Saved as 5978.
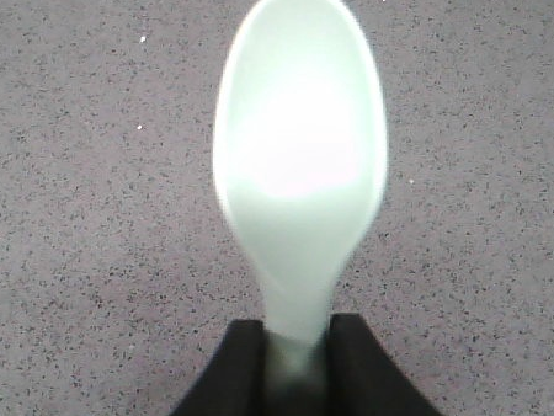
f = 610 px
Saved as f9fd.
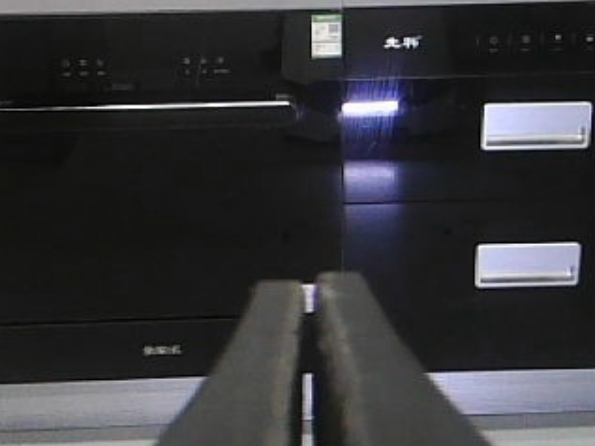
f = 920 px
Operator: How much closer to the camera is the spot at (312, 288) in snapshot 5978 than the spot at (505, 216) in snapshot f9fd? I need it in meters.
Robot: 1.333 meters
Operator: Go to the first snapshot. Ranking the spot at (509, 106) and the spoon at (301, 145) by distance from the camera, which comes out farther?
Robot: The spot at (509, 106)
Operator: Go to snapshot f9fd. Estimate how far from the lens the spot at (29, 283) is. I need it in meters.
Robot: 1.455 meters
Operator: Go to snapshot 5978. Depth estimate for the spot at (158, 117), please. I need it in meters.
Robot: 0.451 meters
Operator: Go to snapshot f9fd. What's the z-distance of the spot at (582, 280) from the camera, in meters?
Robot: 1.500 meters
